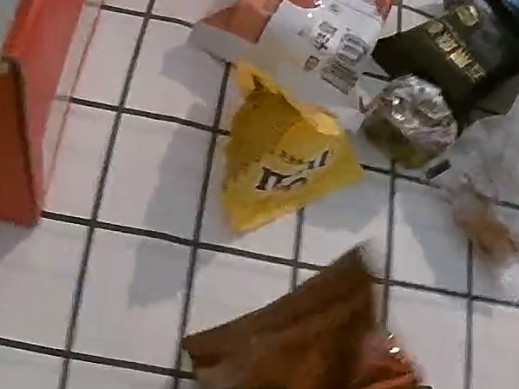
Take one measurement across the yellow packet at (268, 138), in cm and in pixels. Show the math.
Real size ≈ 5.8 cm
Edges: (237, 69), (301, 208)
Size in the image = sqrt((301 - 237)^2 + (208 - 69)^2) = 153 px
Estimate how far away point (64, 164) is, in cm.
21.9
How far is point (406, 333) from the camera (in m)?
0.25
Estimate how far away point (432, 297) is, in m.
0.26
